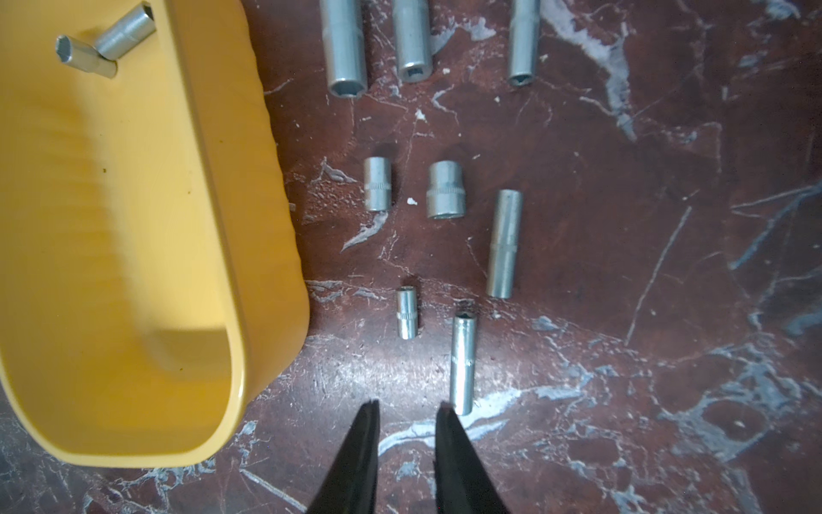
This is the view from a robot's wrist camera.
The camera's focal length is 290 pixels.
Input: Looking at this photo, what's the depth of the silver socket located at (446,193)?
Options: 5 in | 3 in
Output: 5 in
Input: Would the silver socket located at (446,193) make it through a 2 in-wide passage?
Options: No | Yes
Output: Yes
Input: Report the point-to-point distance between the long thin socket located at (509,198) and the silver socket located at (446,193).
Output: 1 in
